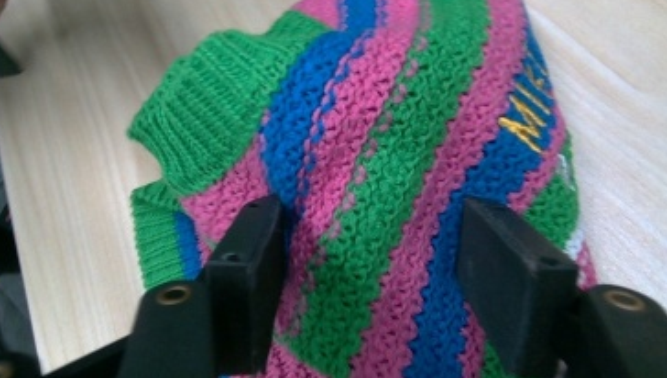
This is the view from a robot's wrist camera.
- Is the gap between the camera and the hat at (404,158) smaller than 6 in?
= yes
- Of the point at (587,373) and the point at (54,235), is the latter farther from the camera?
= yes
- What's the spatial distance between the point at (394,329) and the point at (651,109)? Report lengths in inches. No need to be exact.
= 4
